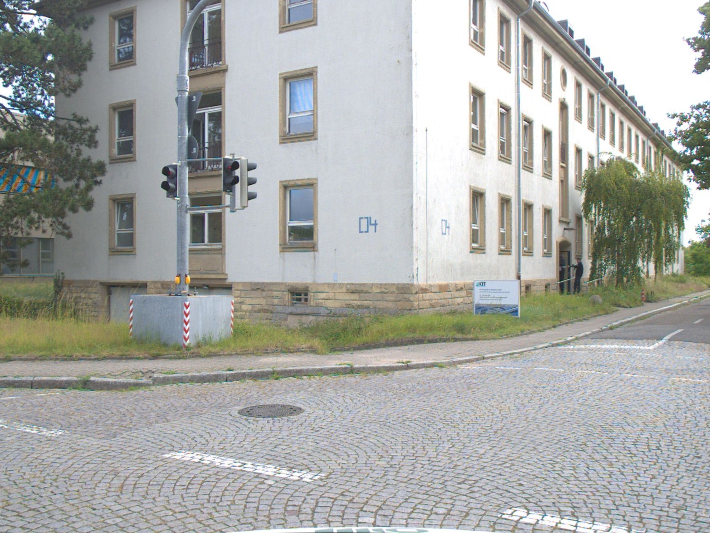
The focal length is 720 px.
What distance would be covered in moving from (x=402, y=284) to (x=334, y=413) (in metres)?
13.9

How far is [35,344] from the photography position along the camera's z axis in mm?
12865

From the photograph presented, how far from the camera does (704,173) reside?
25.7 m

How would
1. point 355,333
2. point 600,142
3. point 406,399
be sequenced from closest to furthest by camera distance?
point 406,399
point 355,333
point 600,142

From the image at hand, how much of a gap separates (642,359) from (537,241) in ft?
65.2

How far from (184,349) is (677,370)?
829cm

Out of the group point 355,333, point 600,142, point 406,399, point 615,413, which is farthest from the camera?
point 600,142

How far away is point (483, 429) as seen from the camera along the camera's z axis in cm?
705

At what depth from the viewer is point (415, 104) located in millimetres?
21546

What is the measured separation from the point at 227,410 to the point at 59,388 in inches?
163

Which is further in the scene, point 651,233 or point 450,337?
point 651,233

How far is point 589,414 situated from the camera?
307 inches

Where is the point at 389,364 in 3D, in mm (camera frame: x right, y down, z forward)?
(601, 1625, 12503)

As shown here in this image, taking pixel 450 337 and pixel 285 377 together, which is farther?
pixel 450 337

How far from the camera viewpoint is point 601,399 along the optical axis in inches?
341

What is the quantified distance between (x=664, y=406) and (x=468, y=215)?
17.2 metres

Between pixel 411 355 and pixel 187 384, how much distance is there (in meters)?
4.86

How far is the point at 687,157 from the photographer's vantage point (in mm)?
25935

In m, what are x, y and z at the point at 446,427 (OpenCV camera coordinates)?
(0.92, 1.54, 7.24)

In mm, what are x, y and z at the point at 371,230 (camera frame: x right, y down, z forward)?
(499, -1063, 22145)

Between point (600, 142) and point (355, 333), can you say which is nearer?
point (355, 333)

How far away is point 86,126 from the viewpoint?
26231 millimetres

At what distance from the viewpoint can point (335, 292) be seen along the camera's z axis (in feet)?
74.8
